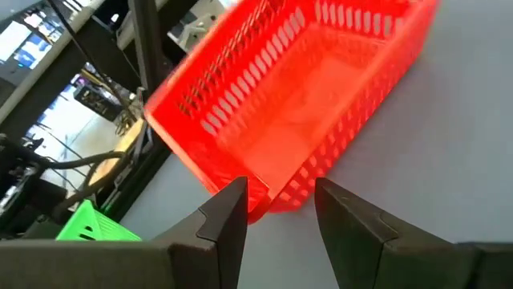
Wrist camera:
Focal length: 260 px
Along the image's vertical axis, the red basket @ x=259, y=111 is displaced from the green basket @ x=90, y=227 in this direction: up.
Side of the gripper the red basket @ x=259, y=111 is on (as seen in the image): left
In the photo, the green basket @ x=90, y=227 appears, relative to the red basket @ x=259, y=111, more to the left.
